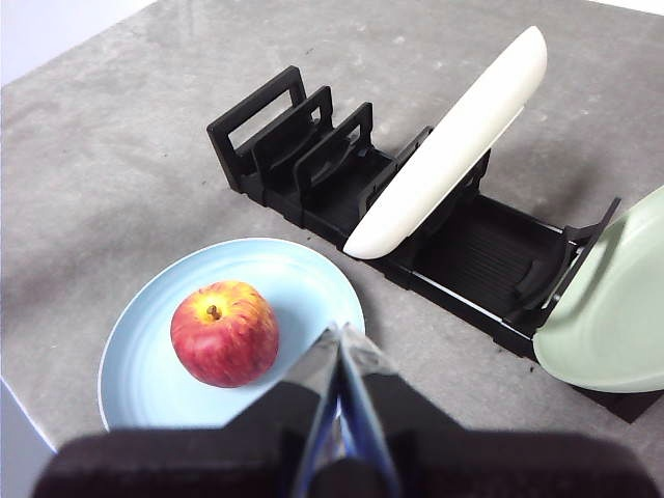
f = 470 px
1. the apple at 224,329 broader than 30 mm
yes
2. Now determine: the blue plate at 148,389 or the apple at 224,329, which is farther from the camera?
It's the blue plate.
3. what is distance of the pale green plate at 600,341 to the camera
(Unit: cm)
Roughly 30 cm from the viewpoint.
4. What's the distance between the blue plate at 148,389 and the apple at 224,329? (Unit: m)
Straight line: 0.10 m.
